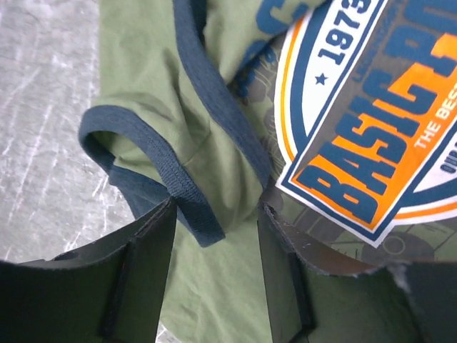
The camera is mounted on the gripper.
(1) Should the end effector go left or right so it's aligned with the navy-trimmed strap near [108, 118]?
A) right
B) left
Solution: B)
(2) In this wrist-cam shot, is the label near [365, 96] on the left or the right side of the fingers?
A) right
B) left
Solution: A)
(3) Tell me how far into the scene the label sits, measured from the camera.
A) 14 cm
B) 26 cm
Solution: A)
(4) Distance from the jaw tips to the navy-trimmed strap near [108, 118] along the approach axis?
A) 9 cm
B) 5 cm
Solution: B)
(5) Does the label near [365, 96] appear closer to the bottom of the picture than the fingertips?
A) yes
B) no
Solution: B)
